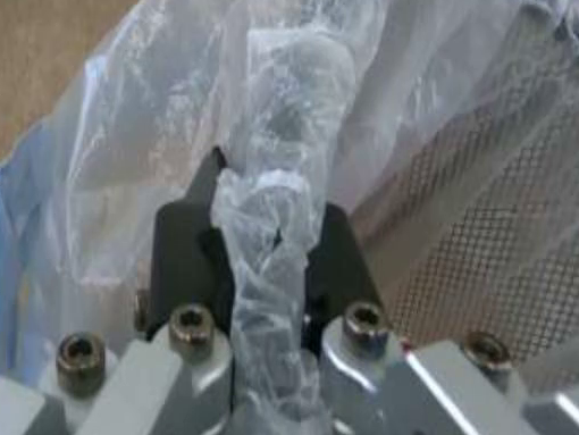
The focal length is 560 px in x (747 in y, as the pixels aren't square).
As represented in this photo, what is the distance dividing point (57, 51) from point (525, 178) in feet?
2.20

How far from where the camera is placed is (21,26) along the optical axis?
72.6cm

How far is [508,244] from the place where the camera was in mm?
228

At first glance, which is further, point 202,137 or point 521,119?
point 521,119

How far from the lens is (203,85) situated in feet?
0.47

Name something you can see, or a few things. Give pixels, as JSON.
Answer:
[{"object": "bunched plastic liner", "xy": [267, 241]}]

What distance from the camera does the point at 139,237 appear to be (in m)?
0.14

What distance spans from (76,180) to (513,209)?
0.16m

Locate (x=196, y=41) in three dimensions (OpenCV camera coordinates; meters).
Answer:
(-0.025, -0.035, 0.144)

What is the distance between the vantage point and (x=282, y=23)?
13.3 cm

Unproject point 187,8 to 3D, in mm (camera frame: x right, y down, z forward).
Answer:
(-27, -42, 145)

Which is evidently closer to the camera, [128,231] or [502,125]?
[128,231]

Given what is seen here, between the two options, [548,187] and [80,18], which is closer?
[548,187]

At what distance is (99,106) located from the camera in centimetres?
14.0

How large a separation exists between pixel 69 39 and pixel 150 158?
2.279ft

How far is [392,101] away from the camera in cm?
16.3

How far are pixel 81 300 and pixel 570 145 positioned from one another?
0.17 metres

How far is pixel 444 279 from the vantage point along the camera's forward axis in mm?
234
